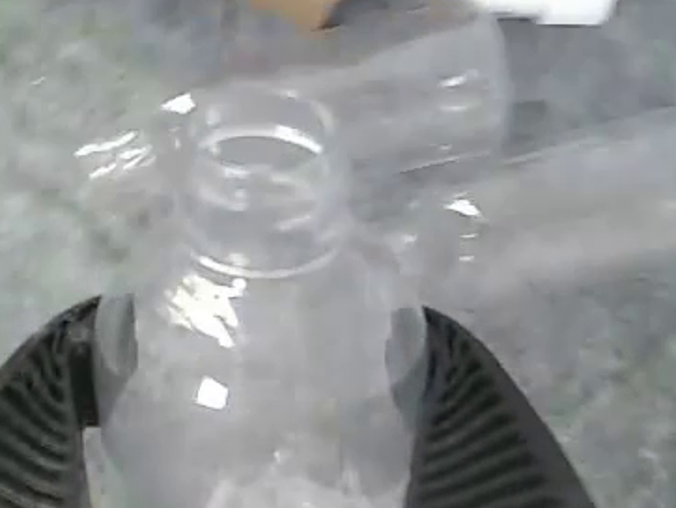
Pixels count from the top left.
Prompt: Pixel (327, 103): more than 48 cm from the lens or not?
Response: No.

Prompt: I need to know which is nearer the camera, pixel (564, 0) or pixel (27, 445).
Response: pixel (27, 445)

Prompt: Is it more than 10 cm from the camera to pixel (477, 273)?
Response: Yes.

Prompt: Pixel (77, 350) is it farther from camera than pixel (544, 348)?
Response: No.

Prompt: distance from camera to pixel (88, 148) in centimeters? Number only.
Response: 23.9

